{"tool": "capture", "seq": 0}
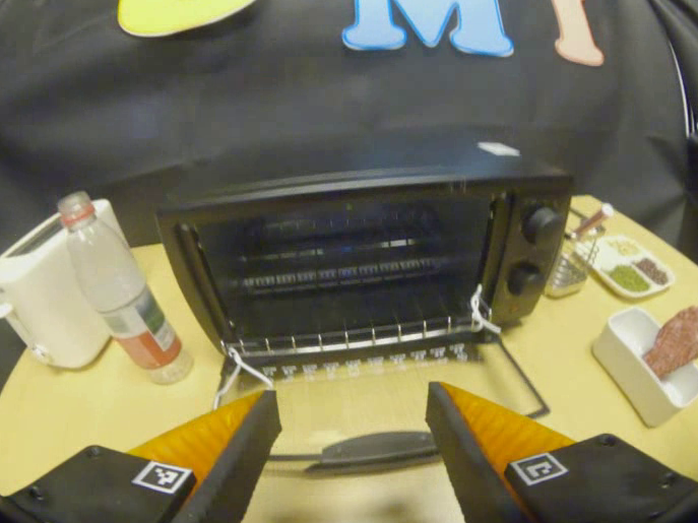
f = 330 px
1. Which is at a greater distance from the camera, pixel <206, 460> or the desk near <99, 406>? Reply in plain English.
That's the desk near <99, 406>.
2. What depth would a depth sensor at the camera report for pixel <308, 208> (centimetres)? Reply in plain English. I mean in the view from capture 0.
Somewhere near 22.1 cm.
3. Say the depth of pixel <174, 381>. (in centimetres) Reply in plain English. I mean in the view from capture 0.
Maybe 29.1 cm.
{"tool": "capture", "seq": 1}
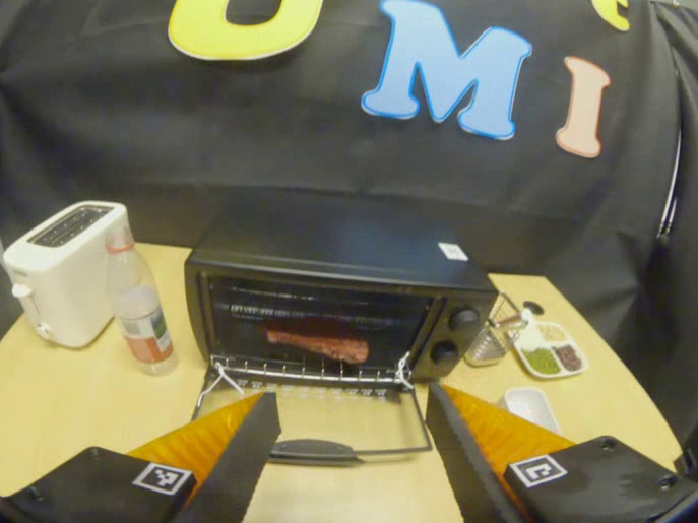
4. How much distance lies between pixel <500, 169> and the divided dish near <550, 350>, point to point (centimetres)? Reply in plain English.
roughly 46.5 cm
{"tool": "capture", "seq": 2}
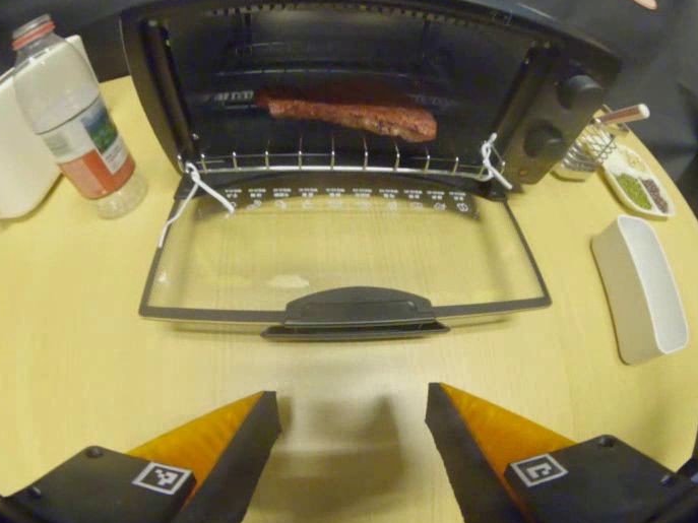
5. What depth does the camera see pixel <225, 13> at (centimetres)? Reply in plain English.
That's 12.7 cm.
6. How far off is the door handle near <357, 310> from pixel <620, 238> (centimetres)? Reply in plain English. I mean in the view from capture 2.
About 25.2 cm, straight-line.
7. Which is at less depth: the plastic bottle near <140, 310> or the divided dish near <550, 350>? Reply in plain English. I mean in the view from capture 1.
The plastic bottle.
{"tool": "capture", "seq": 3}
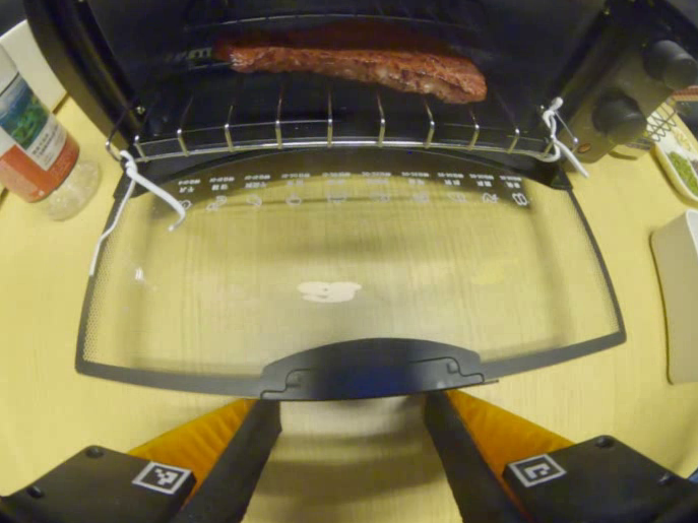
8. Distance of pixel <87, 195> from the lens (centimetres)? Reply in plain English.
It's about 17.8 cm away.
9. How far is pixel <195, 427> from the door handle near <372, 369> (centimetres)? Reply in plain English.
It comes to 7.4 cm.
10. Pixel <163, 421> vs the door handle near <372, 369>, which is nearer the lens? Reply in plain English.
The closer one is the door handle near <372, 369>.
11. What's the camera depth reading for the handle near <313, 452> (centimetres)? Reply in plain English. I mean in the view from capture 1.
Its depth is about 27.9 cm.
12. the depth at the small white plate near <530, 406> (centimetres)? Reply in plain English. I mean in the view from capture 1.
Close to 37.5 cm.
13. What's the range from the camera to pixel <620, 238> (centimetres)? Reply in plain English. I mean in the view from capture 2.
I'd say 21.9 cm.
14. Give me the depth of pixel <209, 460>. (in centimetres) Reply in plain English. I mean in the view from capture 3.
It's 7.9 cm away.
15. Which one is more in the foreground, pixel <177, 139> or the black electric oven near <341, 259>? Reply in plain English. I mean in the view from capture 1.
the black electric oven near <341, 259>
